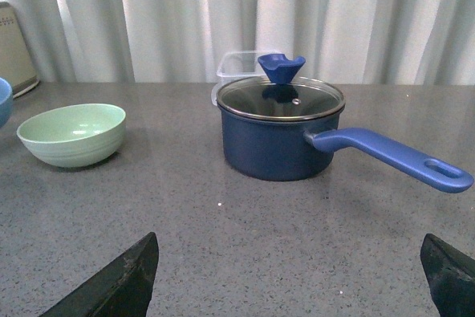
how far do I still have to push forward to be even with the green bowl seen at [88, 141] 287 mm
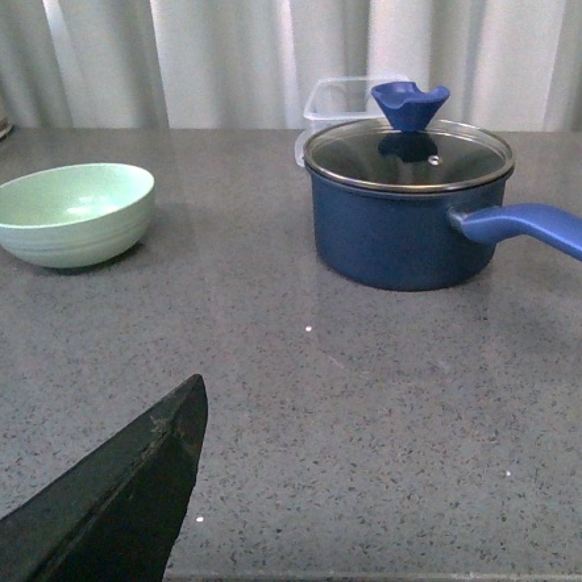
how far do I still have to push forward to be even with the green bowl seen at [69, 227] 278 mm
